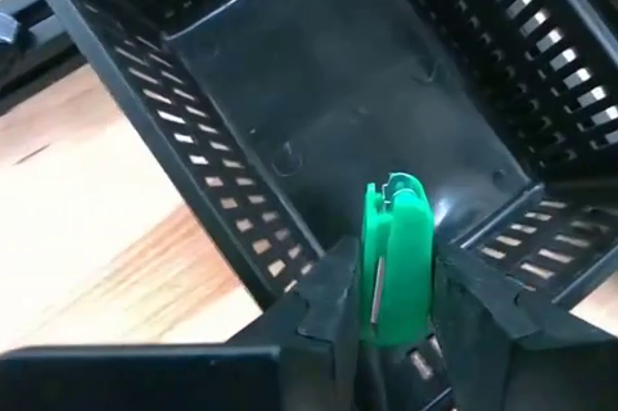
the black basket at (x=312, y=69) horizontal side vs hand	left
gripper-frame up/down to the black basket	up by 4.0 cm
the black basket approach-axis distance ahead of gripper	6.3 cm
